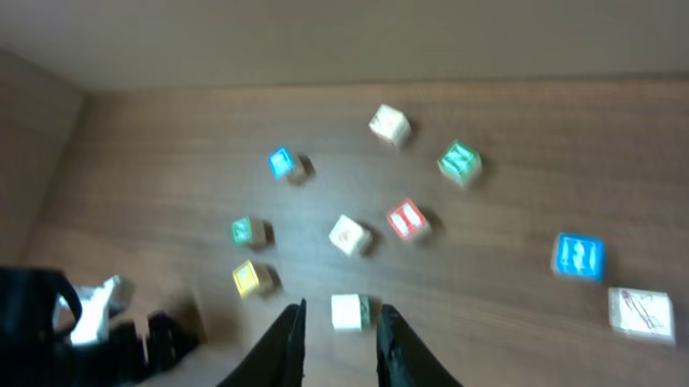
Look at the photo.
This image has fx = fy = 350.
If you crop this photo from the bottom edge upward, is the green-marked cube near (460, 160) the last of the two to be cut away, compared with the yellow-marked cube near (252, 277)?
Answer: yes
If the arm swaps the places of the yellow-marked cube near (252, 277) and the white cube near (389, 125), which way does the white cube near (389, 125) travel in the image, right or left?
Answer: left
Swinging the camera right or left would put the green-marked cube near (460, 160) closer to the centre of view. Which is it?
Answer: right
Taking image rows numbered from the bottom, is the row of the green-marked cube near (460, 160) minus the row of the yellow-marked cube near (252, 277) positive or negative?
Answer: positive
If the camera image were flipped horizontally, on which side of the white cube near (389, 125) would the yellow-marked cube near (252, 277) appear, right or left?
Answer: right
